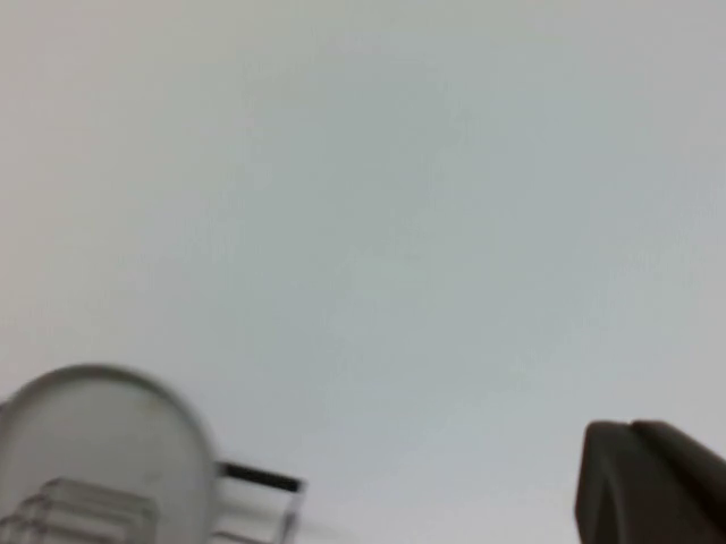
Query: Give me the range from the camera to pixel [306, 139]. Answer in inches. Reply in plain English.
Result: The depth is 19.0 inches.
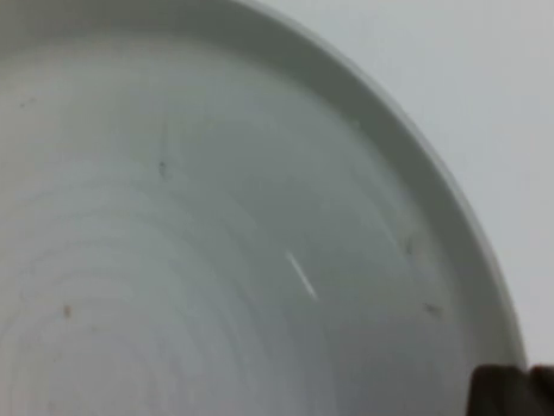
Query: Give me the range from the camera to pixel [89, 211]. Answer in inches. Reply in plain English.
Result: The depth is 6.7 inches.
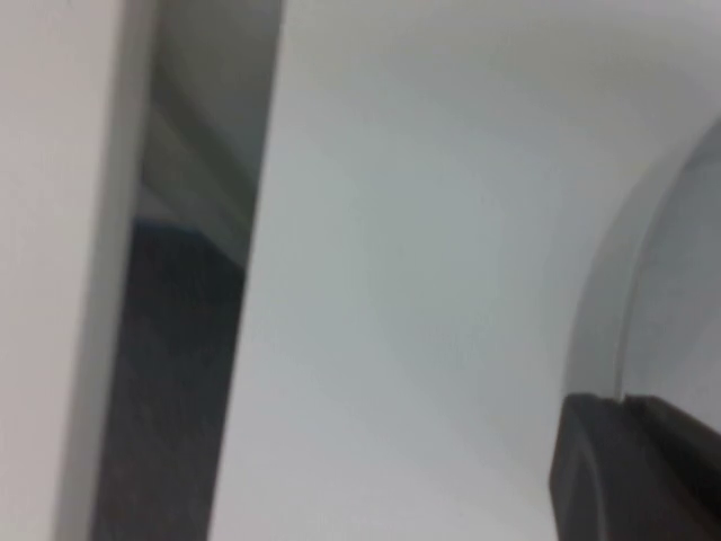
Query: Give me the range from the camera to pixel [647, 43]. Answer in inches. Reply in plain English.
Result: The depth is 10.0 inches.
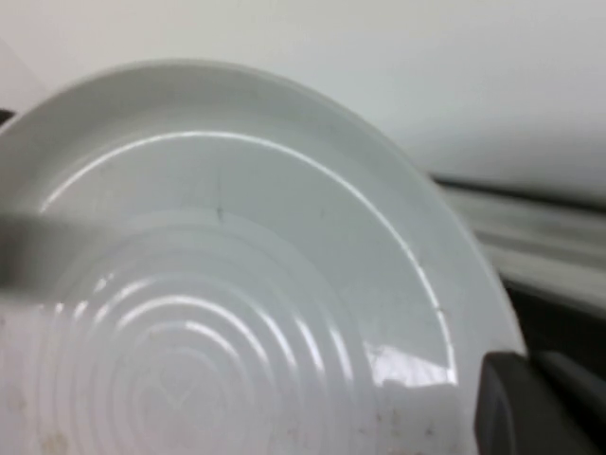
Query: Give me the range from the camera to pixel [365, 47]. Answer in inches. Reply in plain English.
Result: The depth is 19.8 inches.
